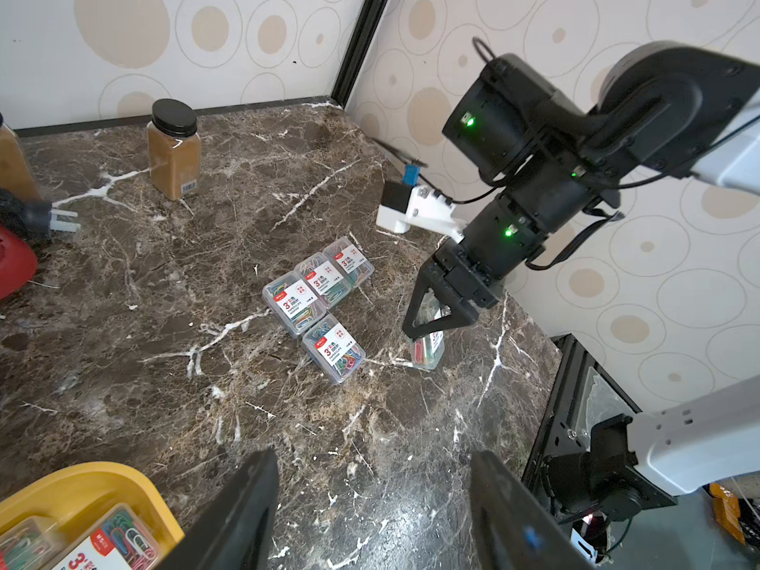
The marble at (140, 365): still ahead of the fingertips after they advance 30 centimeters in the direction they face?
No.
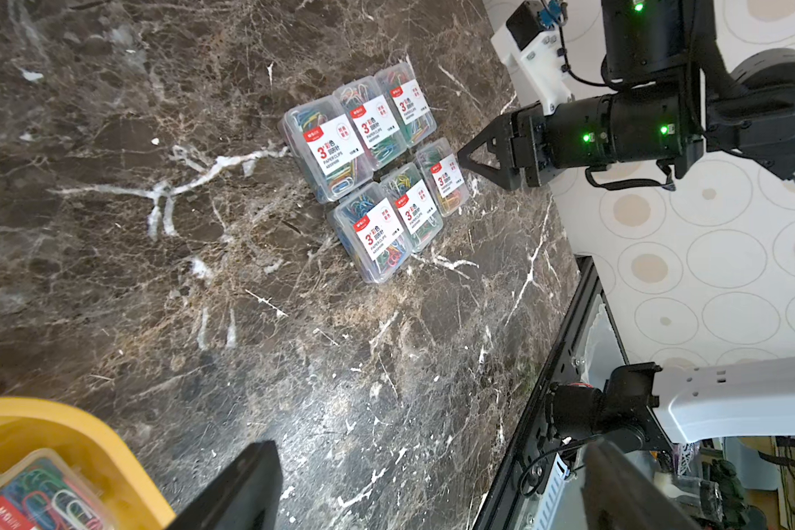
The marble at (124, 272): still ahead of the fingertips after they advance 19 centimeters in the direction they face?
No.
